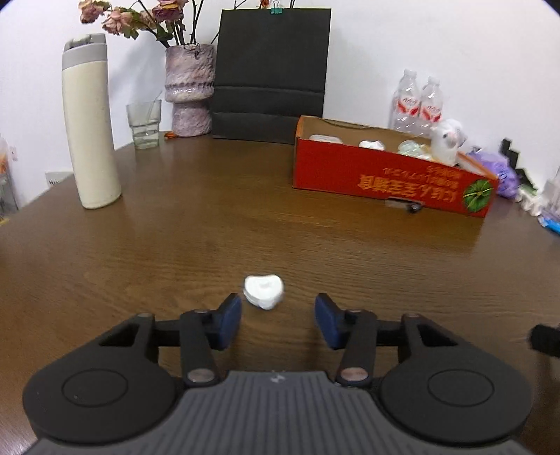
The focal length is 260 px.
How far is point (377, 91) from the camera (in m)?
0.553
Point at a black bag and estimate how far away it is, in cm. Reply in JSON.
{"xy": [271, 59], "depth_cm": 46.1}
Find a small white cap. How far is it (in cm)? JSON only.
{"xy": [263, 291], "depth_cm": 17.6}
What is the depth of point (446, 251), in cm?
24.5
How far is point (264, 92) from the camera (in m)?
0.502
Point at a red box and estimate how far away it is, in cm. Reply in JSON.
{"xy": [350, 169], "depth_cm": 31.6}
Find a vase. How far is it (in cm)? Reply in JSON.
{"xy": [189, 65], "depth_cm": 47.6}
